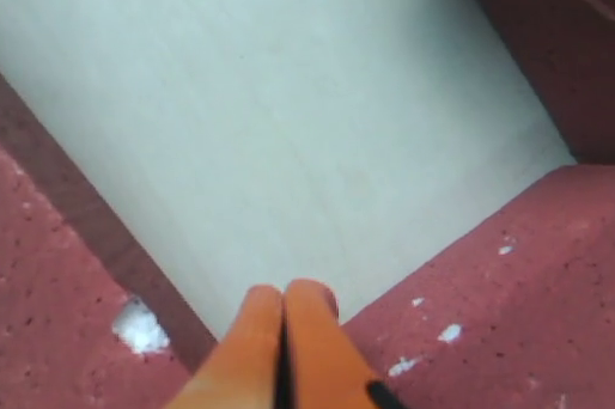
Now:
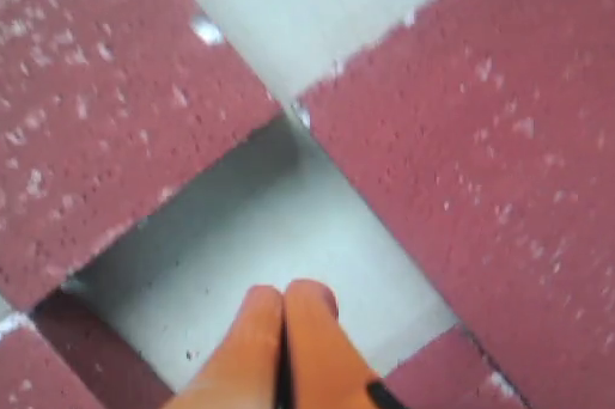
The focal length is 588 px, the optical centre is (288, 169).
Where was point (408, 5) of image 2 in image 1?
[424, 243]
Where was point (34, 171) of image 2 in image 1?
out of view
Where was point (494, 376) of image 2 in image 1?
out of view
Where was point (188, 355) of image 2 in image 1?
out of view
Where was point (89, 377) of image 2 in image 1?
out of view
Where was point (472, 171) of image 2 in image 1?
out of view
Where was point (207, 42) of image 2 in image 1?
[142, 358]
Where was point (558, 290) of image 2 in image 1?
out of view
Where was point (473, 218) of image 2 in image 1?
out of view
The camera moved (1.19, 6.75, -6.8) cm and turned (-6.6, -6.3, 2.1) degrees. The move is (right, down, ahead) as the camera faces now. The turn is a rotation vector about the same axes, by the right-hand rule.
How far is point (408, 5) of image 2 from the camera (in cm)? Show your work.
Match in image 1: (424, 243)
Lens distortion: small
Corrected for the turn = (424, 243) rotated by (6.6, 6.3, -2.1) degrees = (494, 170)
Shift in y = 170 - 5 = 165 px
Pixels from centre = 170 - 169 = 1 px
Depth = (focal length · move down - pixels from centre · move ahead) / shift = (588 · 6.75 - 1 · (-6.8)) / 165 = (3969 - (-6.8)) / 165 = 3975.8 / 165 = 24.1 cm
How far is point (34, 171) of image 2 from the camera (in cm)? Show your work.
Match in image 1: out of view, so can't triangulate
Depth ≈ 20.1 cm
